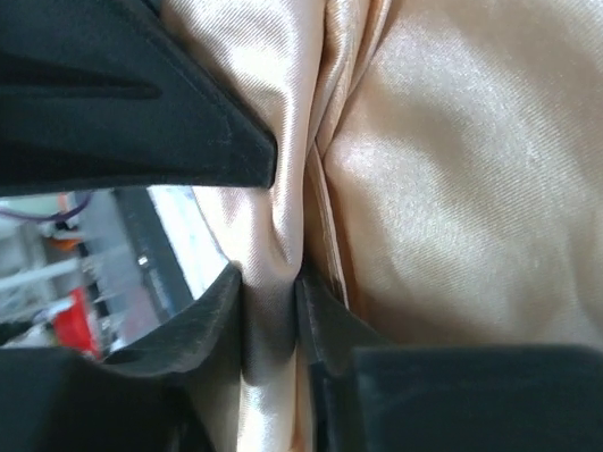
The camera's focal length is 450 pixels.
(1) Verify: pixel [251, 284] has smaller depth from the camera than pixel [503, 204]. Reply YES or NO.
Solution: NO
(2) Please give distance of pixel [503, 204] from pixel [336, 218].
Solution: 5.0 cm
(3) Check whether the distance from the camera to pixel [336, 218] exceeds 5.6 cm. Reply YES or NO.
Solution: YES
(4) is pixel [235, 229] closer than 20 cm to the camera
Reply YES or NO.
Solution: YES
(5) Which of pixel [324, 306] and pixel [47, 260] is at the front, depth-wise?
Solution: pixel [324, 306]
